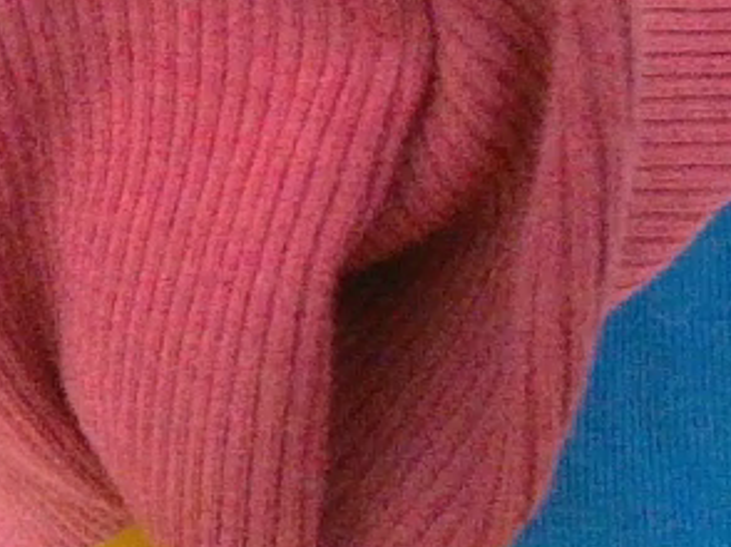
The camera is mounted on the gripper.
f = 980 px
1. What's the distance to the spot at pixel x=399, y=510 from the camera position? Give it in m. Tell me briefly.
Roughly 0.062 m from the viewpoint.
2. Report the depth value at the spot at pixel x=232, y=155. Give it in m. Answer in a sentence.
I'd say 0.059 m.
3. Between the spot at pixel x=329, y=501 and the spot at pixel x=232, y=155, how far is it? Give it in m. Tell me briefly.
Roughly 0.023 m.
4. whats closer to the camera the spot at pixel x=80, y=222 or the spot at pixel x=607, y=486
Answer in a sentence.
The spot at pixel x=80, y=222 is in front.
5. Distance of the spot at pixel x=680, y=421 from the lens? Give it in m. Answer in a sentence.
It's roughly 0.192 m from the lens.
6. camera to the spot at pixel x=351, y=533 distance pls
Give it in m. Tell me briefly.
Around 0.063 m.
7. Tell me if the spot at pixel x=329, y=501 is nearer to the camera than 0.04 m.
no
